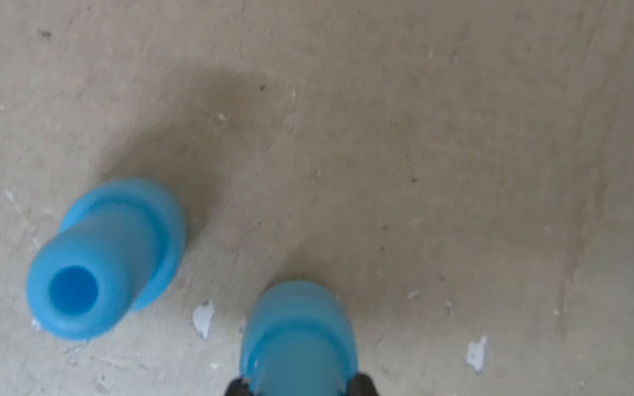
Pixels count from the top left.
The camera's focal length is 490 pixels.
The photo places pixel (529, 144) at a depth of 5 inches.
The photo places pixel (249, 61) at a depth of 5 inches.
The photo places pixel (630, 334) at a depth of 6 inches.
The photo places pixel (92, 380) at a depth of 5 inches.
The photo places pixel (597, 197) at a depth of 5 inches.
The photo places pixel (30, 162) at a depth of 4 inches.
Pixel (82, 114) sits 4 inches from the camera.
